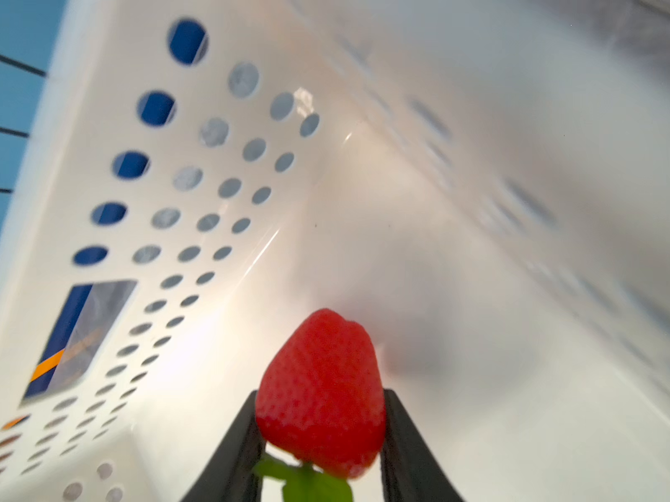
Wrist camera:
Report the depth value at the red strawberry near (321, 373). A rough figure will do.
Answer: roughly 78 mm
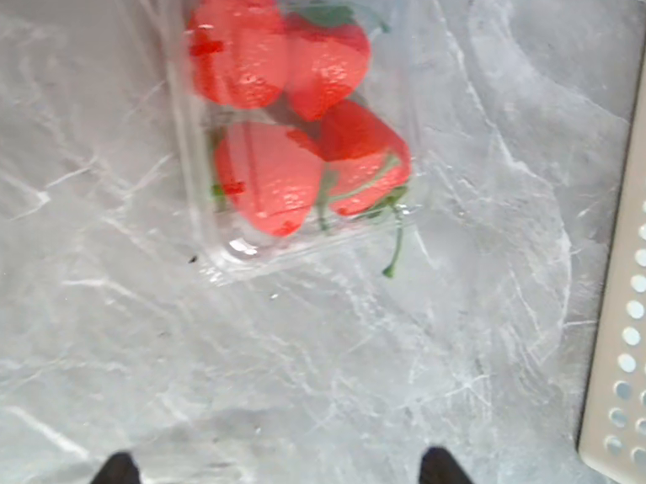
Report the depth value at the closed container near (291, 120). A rough figure will do.
Answer: roughly 200 mm
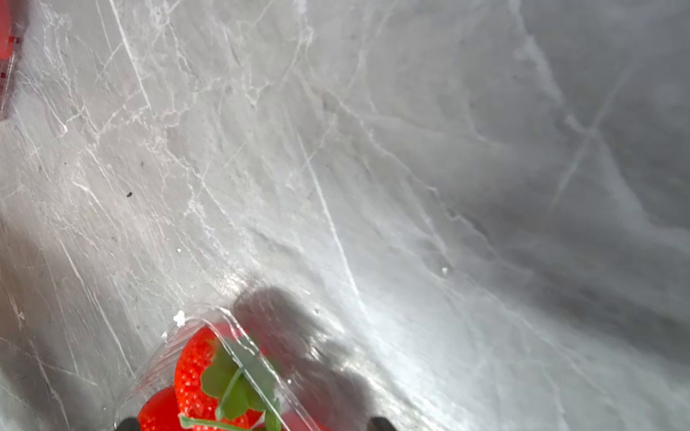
Report the depth value at the open container near (155, 365). A rough figure will do.
Answer: roughly 194 mm
